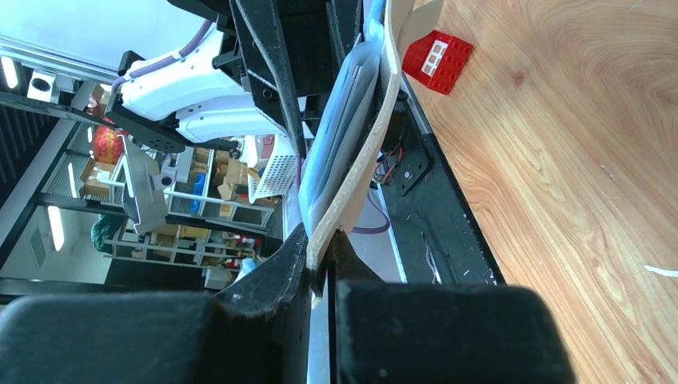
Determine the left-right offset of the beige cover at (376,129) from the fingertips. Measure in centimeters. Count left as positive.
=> -1.9
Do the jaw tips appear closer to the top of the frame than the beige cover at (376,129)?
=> no
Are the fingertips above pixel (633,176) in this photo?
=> no
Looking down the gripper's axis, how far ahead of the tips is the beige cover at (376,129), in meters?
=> 0.006
